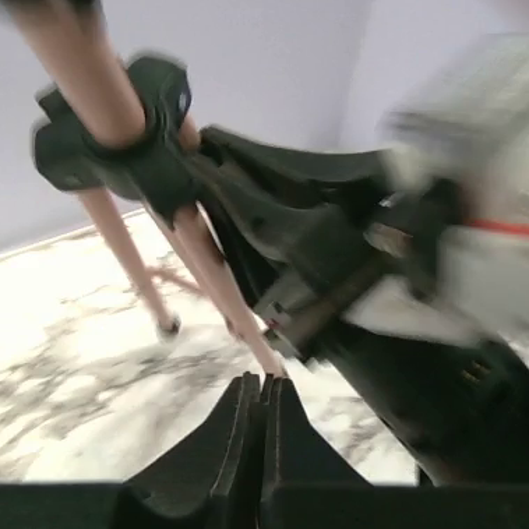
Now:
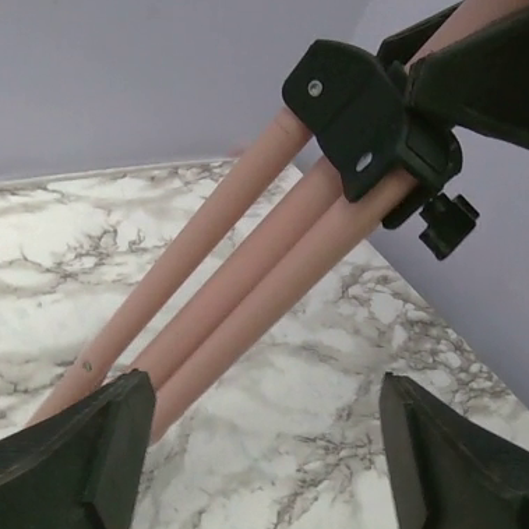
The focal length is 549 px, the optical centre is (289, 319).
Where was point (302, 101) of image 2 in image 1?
moved
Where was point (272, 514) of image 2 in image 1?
hidden
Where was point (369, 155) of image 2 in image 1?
moved
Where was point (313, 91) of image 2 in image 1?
moved
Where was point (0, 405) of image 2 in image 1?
[100, 398]
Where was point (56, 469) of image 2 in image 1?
on the gripper
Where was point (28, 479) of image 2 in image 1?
on the gripper
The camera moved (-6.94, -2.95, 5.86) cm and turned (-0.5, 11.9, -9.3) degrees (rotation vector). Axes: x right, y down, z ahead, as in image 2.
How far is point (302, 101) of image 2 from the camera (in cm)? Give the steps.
Same point in image 1: it moved, so can't triangulate
Depth: about 17.0 cm
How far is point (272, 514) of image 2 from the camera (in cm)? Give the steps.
Same point in image 1: hidden, so can't triangulate
Depth: about 41.0 cm
